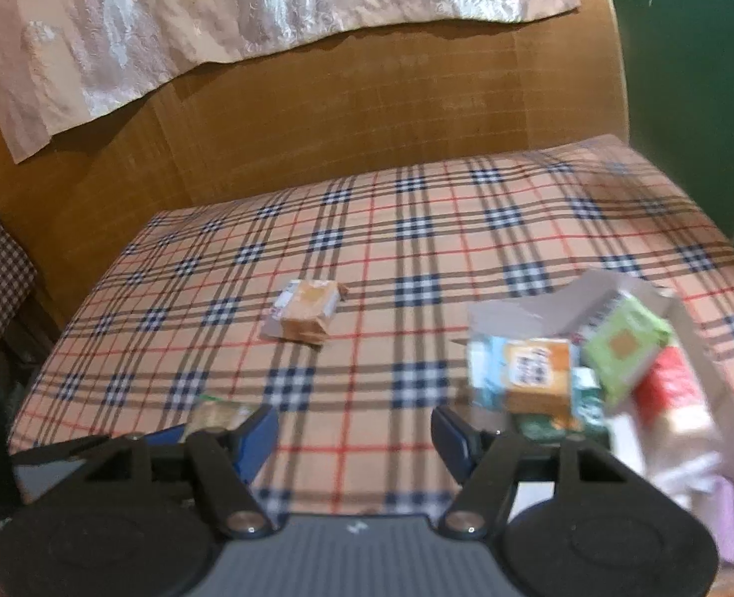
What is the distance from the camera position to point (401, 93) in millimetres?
634

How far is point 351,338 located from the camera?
29.7 cm

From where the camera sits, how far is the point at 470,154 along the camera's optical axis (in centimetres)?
70.9

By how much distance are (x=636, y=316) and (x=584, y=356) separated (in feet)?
0.14

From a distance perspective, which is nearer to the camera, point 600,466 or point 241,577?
point 241,577

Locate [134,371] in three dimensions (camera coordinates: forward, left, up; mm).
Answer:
(322, 238, -71)

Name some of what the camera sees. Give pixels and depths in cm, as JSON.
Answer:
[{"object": "brown snack packet", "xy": [307, 308], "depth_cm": 30.1}, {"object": "low grey cardboard tray", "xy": [533, 310], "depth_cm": 24.7}, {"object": "orange-and-blue packet", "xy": [533, 370], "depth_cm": 19.1}]

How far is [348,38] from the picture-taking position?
0.56m

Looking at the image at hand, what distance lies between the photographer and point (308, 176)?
2.366ft

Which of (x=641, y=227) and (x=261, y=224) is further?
(x=261, y=224)

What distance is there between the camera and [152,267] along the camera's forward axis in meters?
0.48

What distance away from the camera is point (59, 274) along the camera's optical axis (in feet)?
2.56

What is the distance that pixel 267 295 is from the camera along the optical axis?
0.36m

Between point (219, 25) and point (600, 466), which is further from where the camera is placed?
point (219, 25)

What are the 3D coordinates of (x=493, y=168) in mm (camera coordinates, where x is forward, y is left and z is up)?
(456, -169, 176)

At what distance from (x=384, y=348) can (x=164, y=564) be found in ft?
0.81

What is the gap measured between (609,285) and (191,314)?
387 millimetres

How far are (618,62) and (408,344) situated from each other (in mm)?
797
